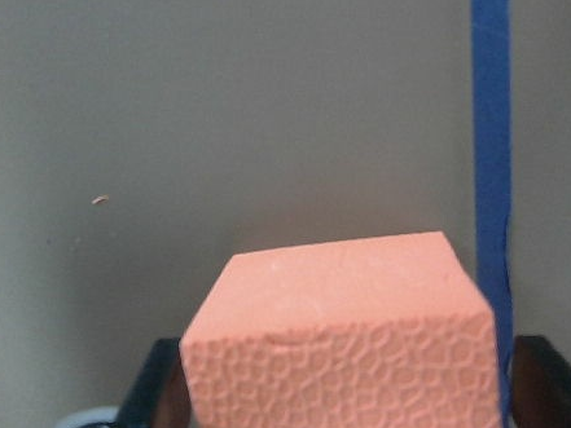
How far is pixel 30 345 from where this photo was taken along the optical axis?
0.573ft

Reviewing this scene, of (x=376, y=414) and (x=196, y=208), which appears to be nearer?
(x=376, y=414)

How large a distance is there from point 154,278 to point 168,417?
0.056m

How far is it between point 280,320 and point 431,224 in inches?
2.56

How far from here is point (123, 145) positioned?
0.557ft

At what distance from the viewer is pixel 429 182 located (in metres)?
0.164

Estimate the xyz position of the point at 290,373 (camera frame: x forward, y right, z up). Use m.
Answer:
(0.117, 0.001, -0.031)

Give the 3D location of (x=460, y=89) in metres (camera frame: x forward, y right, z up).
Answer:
(0.161, 0.047, 0.034)

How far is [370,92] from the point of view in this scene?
16.3 cm

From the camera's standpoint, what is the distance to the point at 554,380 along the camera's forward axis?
0.394 feet

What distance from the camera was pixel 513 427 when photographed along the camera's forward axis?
0.555 feet

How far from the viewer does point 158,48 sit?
0.167 m

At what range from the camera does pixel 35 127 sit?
17.1 centimetres

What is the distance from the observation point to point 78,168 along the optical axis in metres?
0.171

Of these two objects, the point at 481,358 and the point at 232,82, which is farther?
the point at 232,82

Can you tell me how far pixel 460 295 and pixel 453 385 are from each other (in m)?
0.018

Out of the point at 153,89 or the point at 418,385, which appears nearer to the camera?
the point at 418,385

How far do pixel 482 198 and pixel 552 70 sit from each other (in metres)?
0.039

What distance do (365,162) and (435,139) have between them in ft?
0.065

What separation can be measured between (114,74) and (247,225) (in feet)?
0.184

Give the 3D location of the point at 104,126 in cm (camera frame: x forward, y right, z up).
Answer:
(17.0, -5.1, 2.5)
